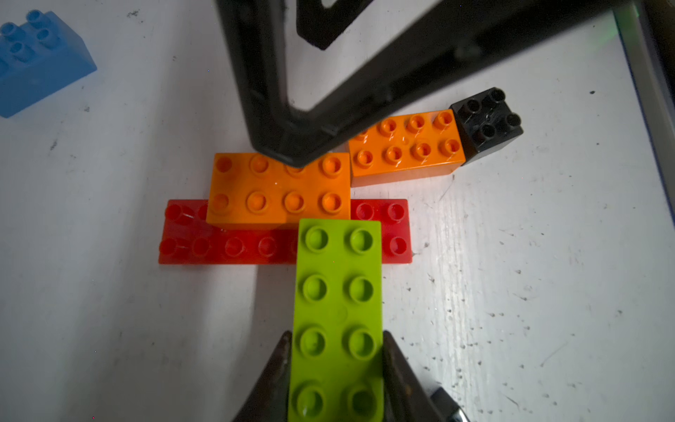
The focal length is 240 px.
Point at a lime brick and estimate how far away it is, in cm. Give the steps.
Position in the image: (336, 390)
Edges: (294, 320), (381, 320)
Size in the image = 381 - 294 = 87 px
Actual size ~ 3.0 cm
Depth = focal length * actual size / size in the image = 240 * 3.0 / 87 = 8.3 cm
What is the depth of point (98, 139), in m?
0.15
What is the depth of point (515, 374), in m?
0.13
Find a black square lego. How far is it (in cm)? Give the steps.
Position in the image: (488, 126)
Edges: (474, 95), (496, 150)
Size in the image = sqrt((496 - 474)**2 + (150 - 95)**2) = 59 px
Actual size ~ 3.2 cm
Depth = focal length * actual size / size in the image = 240 * 3.2 / 59 = 13.0 cm
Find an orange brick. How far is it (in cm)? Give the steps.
Position in the image: (265, 194)
Edges: (210, 191), (350, 191)
Size in the image = 350 - 210 = 140 px
Actual size ~ 6.2 cm
Depth = focal length * actual size / size in the image = 240 * 6.2 / 140 = 10.6 cm
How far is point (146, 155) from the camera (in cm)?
15.1
